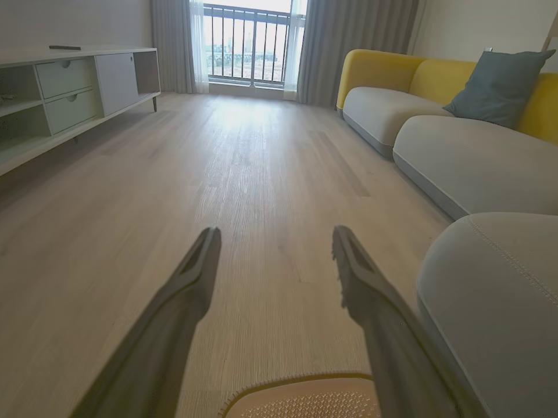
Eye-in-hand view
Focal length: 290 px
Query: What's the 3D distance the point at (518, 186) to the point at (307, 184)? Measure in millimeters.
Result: 845mm.
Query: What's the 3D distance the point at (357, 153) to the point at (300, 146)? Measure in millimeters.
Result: 389mm.
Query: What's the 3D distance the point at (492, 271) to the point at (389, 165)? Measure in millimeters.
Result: 1357mm.
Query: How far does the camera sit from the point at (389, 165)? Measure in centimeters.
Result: 176.6cm.
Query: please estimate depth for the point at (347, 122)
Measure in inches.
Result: 101.8in.
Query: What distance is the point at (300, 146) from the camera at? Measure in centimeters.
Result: 195.3cm.
